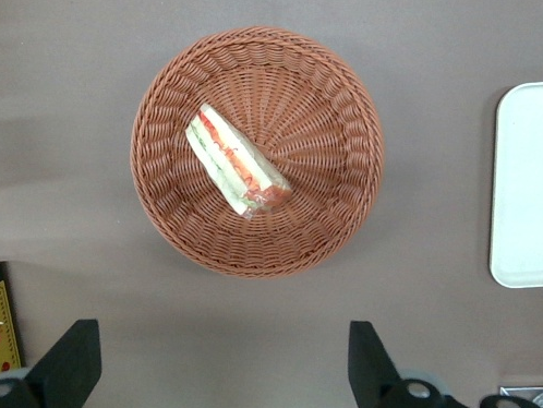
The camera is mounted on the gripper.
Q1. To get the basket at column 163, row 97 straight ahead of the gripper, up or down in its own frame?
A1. Up

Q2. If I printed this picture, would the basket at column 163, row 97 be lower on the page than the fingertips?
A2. No

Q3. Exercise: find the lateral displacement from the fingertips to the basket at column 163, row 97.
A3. Left: 9.7 cm

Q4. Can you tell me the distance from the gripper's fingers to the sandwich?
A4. Approximately 29.4 cm

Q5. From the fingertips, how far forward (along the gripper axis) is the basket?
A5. Approximately 34.5 cm

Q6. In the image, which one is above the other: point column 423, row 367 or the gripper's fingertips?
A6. The gripper's fingertips

